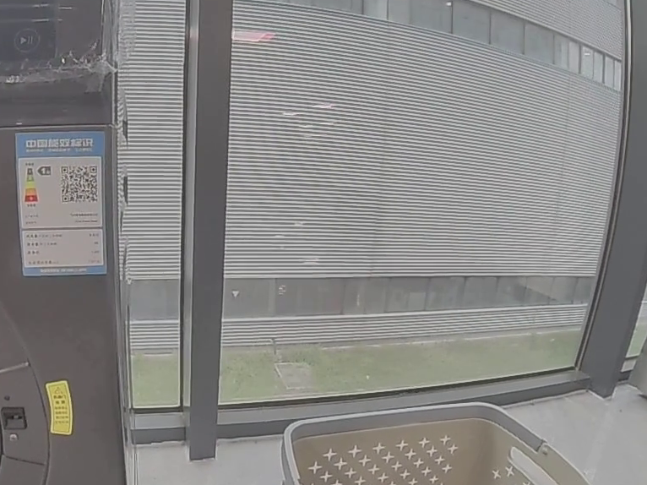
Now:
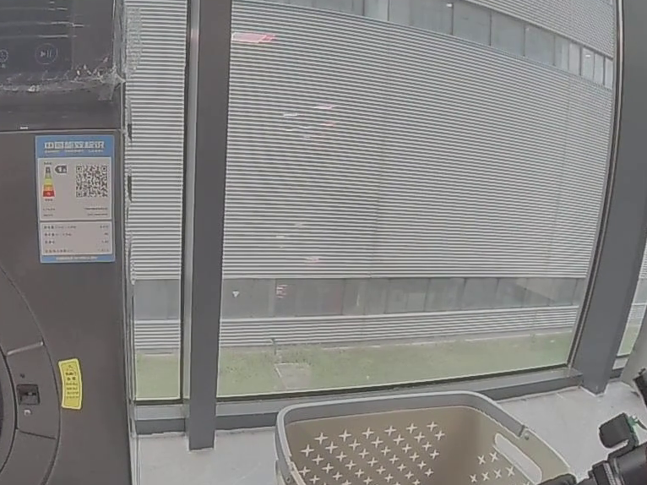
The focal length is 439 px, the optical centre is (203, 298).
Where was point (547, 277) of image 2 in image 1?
[548, 275]
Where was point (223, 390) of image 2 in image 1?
[224, 396]
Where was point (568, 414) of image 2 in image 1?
[576, 419]
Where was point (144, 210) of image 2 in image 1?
[141, 209]
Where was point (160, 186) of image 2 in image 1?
[158, 182]
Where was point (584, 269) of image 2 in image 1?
[588, 268]
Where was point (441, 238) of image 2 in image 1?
[446, 240]
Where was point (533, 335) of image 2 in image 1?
[534, 334]
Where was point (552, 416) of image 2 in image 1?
[561, 422]
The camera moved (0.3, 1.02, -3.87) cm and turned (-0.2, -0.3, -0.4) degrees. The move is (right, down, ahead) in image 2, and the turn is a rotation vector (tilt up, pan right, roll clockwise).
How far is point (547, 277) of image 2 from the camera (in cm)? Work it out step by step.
Same point in image 1: (548, 275)
Lens distortion: too large to triangulate
Depth by eye ≈ 128.5 cm
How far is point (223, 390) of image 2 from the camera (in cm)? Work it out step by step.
Same point in image 1: (224, 396)
Lens distortion: small
Corrected for the turn = (224, 396) rotated by (0.2, 0.3, 0.4) degrees = (226, 395)
Shift in y = 395 - 390 = 5 px, too small to triangulate
Depth by eye ≈ 122.6 cm
